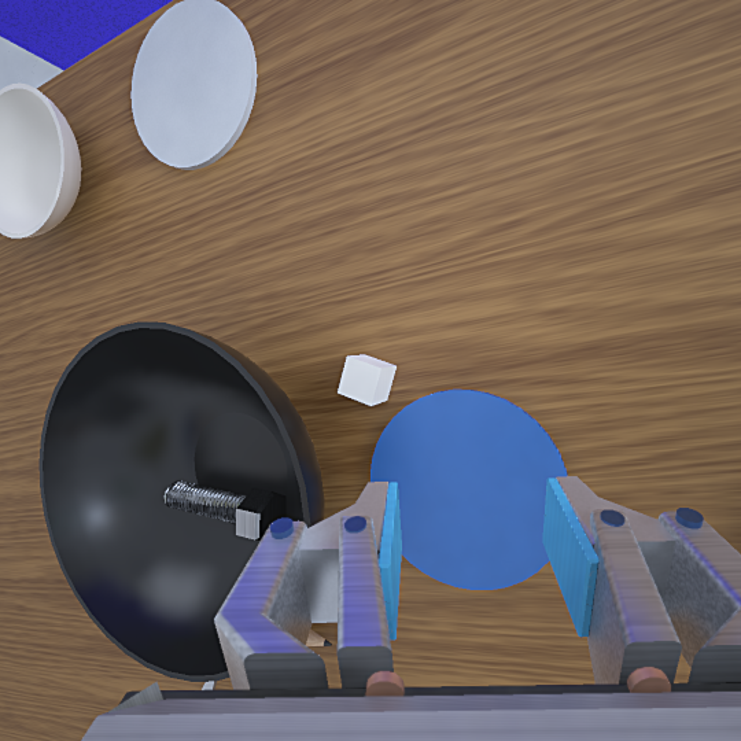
Which way is the bowl seen at [25, 162] from the fingertips, left or right, and how far, in cm? No need to be exact. Say it as you would aloud.
=> left: thirty centimetres
Distance from the jaw tips to the coaster seen at [194, 84] along the approach axis, in cm? No need to be exact. Say it as you would aloud.
=> nineteen centimetres
Is the bolt positioned less than 30 centimetres from the arm's fingertips? Return a boolean.
=> true
My hand camera: how far up or down to the bowl seen at [25, 162] from my aim, in cm? No need to be exact. Say it as you would aloud.
=> up: eleven centimetres
Say the move that gets the fingers lined up with the coaster seen at [194, 84]. (Unit: cm) No need to be exact. Say it as you would aloud.
=> left: fifteen centimetres, up: fifteen centimetres
How much higher or lower than the tool line is the point at [594, 310], as seen by the wrist camera, in cm? No need to be exact. Say it as you would aloud.
=> up: three centimetres
Which way to the cube from the tool tip, left or right?
=> left
